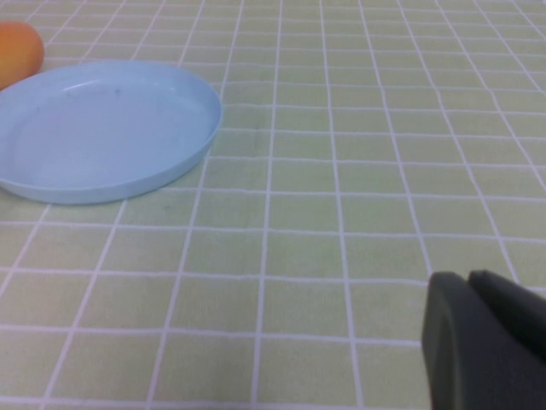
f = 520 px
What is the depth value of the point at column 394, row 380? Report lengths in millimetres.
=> Around 260 mm.
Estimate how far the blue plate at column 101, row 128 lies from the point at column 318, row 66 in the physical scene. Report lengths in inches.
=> Around 9.1 in.
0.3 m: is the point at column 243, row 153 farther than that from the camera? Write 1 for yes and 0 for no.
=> 1
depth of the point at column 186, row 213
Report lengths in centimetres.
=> Around 35.6 cm.
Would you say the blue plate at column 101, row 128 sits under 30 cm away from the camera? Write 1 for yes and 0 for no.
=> 0
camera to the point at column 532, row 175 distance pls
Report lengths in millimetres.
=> Around 397 mm.
